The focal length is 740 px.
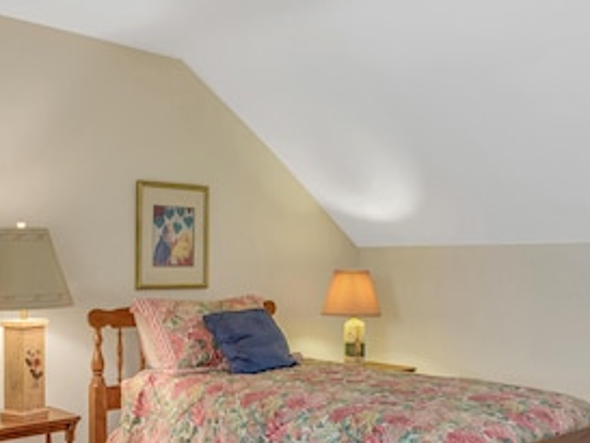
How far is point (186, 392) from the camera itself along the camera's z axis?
320cm

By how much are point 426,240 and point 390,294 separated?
1.65 ft

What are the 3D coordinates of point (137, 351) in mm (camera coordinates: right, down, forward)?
(-858, 707, 3974)

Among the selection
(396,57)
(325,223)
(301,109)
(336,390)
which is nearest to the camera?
(336,390)

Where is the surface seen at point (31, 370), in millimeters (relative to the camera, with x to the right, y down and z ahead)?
(-1178, 667, 3247)

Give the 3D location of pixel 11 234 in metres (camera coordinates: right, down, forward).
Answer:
(-1.26, 0.06, 3.27)

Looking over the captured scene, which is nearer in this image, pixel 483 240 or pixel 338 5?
pixel 338 5

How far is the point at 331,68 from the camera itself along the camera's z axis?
392cm

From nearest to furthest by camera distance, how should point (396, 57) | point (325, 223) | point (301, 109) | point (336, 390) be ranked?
point (336, 390) → point (396, 57) → point (301, 109) → point (325, 223)

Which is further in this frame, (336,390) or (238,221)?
(238,221)

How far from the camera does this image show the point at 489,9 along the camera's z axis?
315 cm

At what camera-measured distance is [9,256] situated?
10.6ft

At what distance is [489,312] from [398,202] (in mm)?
879

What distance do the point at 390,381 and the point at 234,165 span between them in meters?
1.89

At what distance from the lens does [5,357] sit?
3.29 meters

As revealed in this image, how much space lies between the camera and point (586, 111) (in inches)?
135

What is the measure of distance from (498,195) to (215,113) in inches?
67.9

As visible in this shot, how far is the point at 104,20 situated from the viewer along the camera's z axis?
3.70m

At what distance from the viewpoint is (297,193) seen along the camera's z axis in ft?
16.3

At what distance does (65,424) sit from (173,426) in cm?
50

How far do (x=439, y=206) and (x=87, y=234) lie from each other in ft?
6.81

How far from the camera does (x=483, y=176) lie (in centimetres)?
412
